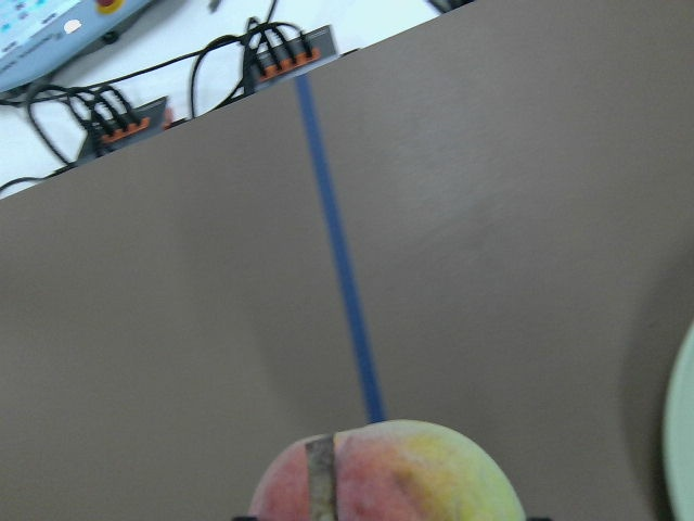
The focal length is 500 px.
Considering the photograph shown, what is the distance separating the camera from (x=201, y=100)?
505 mm

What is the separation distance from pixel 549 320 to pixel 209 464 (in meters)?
0.22

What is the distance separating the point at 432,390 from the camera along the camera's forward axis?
0.935 feet

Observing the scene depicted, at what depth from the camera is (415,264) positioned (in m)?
0.30

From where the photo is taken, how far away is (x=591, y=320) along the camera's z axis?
271 mm

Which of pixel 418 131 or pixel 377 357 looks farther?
pixel 418 131

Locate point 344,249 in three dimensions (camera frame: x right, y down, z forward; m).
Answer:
(-0.002, -0.006, 0.321)

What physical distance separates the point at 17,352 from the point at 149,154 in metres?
0.18

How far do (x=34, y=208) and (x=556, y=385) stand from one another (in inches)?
16.07

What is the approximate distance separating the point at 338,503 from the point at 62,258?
1.127ft

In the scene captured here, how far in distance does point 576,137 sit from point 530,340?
0.406ft

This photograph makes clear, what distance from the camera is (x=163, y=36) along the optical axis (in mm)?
560

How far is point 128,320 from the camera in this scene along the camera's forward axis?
0.35 m

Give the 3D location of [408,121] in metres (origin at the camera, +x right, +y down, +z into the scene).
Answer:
(0.040, -0.091, 0.330)

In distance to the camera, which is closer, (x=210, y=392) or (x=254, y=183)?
(x=210, y=392)

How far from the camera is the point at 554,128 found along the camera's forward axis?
302 millimetres

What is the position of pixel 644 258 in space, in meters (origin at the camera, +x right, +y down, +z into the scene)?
(0.161, 0.000, 0.271)

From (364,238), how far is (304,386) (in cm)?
10.0

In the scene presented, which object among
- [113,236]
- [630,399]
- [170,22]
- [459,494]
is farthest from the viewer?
[170,22]

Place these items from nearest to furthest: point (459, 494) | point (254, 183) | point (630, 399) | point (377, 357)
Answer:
point (459, 494) → point (630, 399) → point (377, 357) → point (254, 183)

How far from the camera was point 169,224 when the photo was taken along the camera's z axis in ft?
1.19

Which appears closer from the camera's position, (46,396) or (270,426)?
(270,426)

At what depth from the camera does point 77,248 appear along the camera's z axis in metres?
0.38
